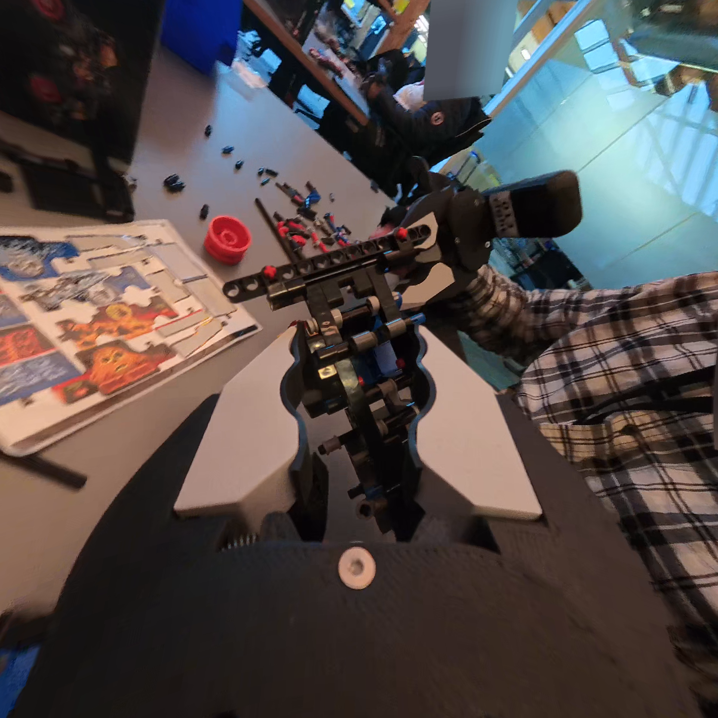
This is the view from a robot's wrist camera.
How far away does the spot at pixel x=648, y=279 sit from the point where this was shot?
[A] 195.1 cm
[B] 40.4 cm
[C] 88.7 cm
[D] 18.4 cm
[A]
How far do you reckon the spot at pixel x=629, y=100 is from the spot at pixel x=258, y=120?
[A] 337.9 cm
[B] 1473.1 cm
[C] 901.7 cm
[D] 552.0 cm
[A]
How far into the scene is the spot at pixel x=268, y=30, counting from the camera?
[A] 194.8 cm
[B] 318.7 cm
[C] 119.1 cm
[C]
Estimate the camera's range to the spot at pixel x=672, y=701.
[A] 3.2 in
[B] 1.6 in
[B]
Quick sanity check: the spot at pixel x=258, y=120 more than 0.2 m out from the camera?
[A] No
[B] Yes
[B]
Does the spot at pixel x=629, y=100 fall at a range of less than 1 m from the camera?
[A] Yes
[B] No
[B]
